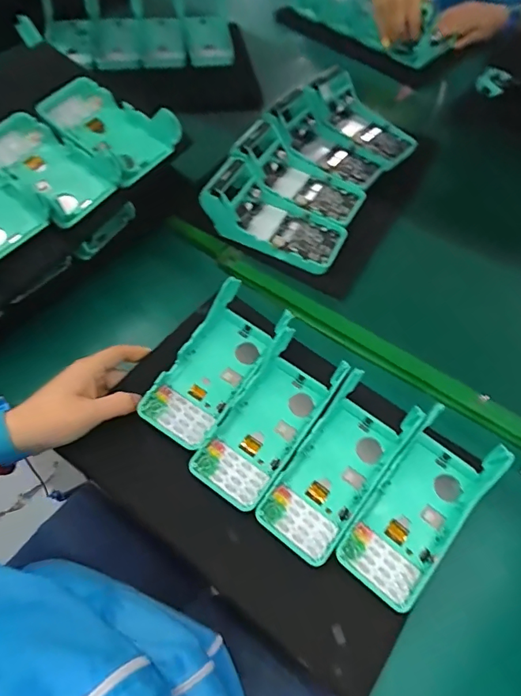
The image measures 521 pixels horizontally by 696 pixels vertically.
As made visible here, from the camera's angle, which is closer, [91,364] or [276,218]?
[91,364]

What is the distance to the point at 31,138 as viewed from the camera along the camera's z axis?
20.16 inches

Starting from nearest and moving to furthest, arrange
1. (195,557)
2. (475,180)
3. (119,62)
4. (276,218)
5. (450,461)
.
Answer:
(195,557)
(450,461)
(276,218)
(119,62)
(475,180)

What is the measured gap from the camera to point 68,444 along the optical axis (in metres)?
0.416

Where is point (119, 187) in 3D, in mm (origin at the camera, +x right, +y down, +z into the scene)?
(-151, -172, 485)

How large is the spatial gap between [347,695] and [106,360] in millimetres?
359

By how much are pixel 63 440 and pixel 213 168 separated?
0.400 meters

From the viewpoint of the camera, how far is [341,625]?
0.378 meters

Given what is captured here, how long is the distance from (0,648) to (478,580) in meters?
0.433

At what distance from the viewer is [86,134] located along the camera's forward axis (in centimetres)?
52.1

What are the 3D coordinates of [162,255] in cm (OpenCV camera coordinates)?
(-12.3, -11.6, 56.7)

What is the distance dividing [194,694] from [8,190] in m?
0.506

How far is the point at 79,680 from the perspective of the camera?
26.7cm

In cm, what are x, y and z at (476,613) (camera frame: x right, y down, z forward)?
(21.4, 26.3, 44.9)

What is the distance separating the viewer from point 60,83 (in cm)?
53.3

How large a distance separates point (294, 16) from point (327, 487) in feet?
3.176

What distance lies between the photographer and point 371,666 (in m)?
0.364

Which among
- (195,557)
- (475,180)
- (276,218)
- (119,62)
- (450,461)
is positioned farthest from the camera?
(475,180)

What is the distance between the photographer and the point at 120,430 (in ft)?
1.398

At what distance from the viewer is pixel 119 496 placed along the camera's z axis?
42.6 cm

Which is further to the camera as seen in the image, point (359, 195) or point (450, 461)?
point (359, 195)

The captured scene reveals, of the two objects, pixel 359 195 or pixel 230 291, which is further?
pixel 359 195

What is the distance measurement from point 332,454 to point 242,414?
0.321 feet
